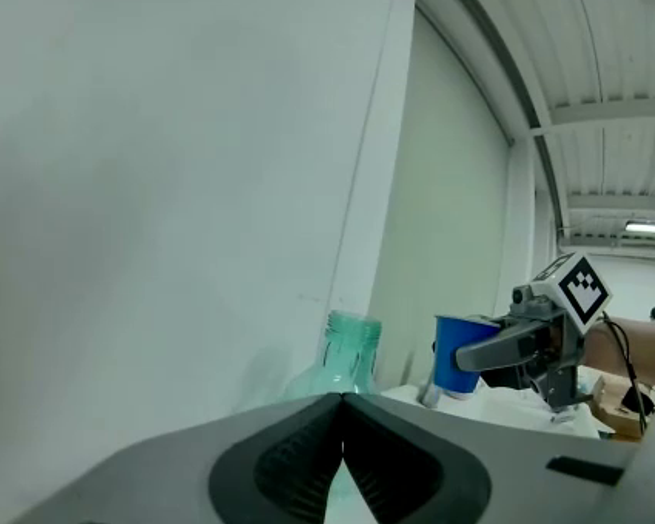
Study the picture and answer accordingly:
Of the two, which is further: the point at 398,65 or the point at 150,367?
the point at 398,65

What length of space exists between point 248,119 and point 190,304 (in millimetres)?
259

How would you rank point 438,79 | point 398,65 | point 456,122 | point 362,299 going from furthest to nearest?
1. point 456,122
2. point 438,79
3. point 398,65
4. point 362,299

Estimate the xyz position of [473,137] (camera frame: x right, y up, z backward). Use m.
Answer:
(0.839, 0.739, -1.136)

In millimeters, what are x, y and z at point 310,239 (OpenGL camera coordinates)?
(-26, 34, -356)

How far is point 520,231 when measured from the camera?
4.882 ft

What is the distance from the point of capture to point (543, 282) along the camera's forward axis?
19.3 cm

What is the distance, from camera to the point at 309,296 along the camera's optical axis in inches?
14.05

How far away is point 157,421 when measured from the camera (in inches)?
8.96

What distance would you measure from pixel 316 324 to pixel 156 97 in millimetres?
391

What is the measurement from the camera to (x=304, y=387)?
239 millimetres

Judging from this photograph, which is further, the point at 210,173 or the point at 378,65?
the point at 378,65

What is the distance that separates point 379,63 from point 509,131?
1.96m

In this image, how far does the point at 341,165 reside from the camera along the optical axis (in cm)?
38.4

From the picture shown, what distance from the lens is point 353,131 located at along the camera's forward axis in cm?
39.8

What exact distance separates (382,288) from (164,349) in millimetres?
564

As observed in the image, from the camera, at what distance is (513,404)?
0.55 m

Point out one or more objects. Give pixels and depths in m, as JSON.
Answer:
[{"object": "cup", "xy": [449, 369], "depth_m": 0.200}]
